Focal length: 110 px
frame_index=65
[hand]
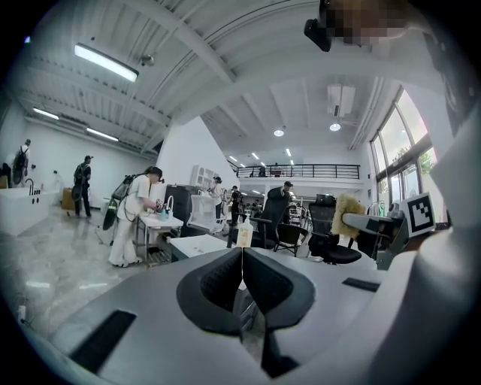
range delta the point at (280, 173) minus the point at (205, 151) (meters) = 2.76
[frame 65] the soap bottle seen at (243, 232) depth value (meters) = 0.81
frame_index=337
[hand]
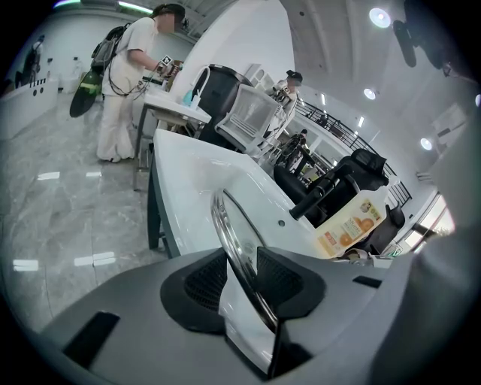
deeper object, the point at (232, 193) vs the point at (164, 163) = point at (232, 193)
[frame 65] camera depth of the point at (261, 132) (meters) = 6.90
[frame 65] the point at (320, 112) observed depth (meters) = 4.15
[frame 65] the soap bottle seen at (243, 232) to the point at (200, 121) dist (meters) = 4.03
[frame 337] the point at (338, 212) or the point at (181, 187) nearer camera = point at (181, 187)
